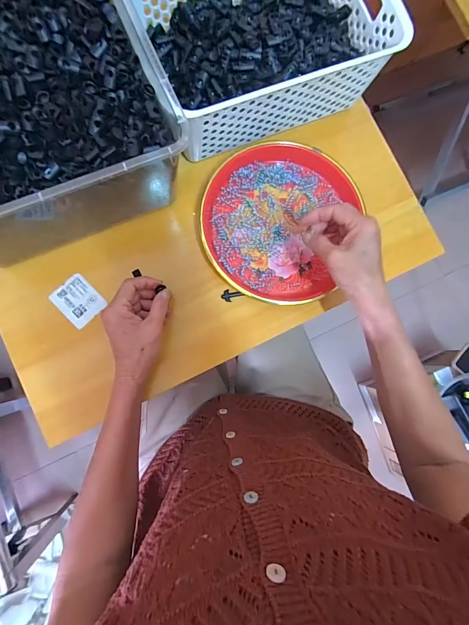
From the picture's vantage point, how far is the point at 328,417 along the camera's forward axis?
45.9 cm

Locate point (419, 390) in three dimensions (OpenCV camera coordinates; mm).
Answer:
(194, 82, 335)

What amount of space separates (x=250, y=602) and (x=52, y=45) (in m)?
0.524

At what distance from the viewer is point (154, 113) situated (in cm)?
33.4

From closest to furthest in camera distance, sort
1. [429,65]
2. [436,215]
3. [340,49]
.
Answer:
[340,49], [429,65], [436,215]

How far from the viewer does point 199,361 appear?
1.401 feet

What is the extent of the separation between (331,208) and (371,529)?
0.297 m

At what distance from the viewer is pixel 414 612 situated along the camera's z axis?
6.45 inches

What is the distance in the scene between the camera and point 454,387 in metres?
0.735

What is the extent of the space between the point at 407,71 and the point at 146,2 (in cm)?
103.7

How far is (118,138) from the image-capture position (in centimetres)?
34.1

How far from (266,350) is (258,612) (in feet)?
1.098

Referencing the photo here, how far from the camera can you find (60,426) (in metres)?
0.390

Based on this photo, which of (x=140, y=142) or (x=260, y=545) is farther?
(x=140, y=142)

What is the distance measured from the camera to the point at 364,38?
0.432 m

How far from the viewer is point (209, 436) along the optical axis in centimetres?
40.2

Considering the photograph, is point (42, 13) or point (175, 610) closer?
point (175, 610)

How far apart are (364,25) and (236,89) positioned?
198 millimetres

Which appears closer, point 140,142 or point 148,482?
point 140,142

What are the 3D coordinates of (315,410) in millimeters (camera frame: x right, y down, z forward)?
(118, 142, 465)

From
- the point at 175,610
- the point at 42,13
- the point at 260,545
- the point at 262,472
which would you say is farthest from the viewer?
the point at 42,13

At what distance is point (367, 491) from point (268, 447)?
0.110 meters

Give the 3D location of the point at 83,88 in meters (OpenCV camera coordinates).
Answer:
(-0.162, -0.240, 0.343)
